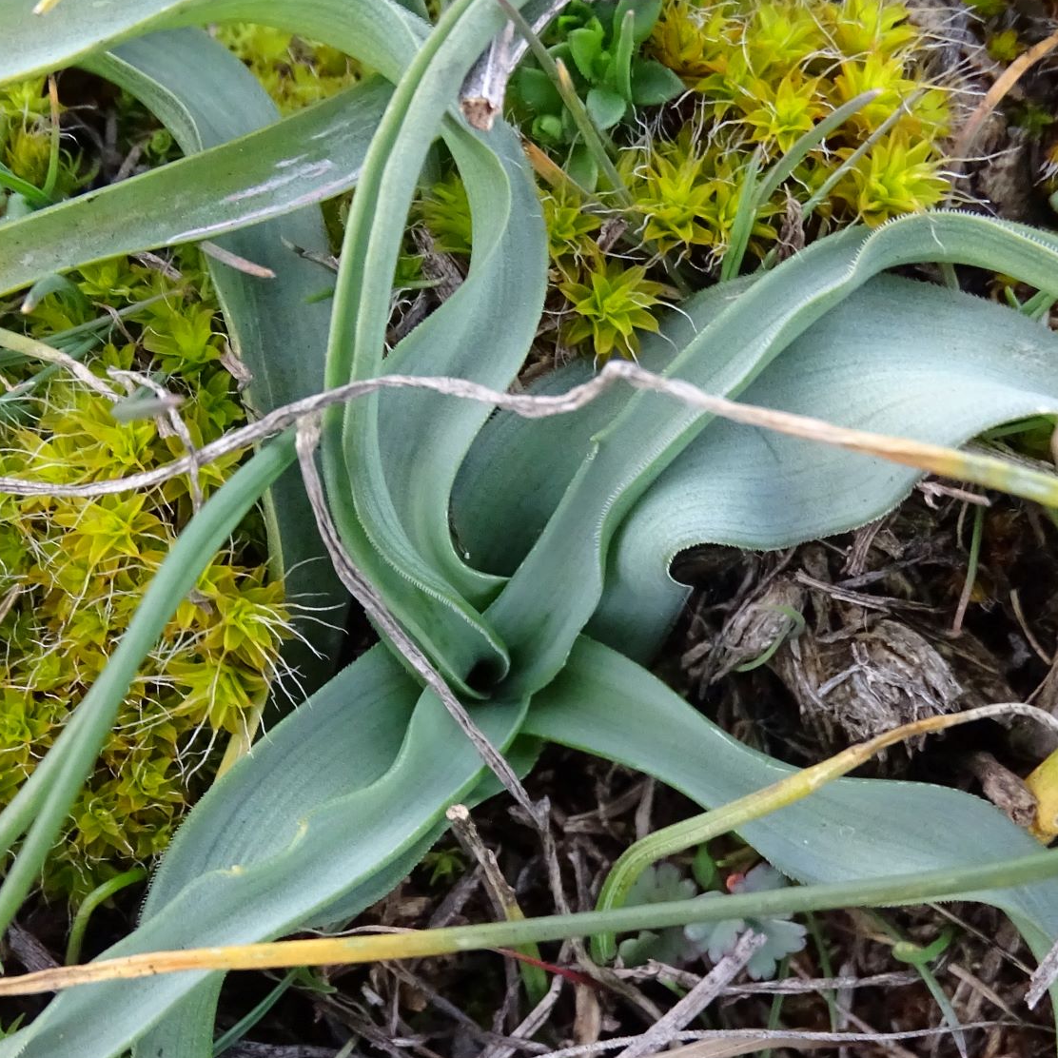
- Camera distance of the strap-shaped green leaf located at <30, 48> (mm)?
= 139
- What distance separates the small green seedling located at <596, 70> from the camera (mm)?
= 153
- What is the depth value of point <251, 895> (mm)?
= 137
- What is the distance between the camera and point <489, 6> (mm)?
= 130
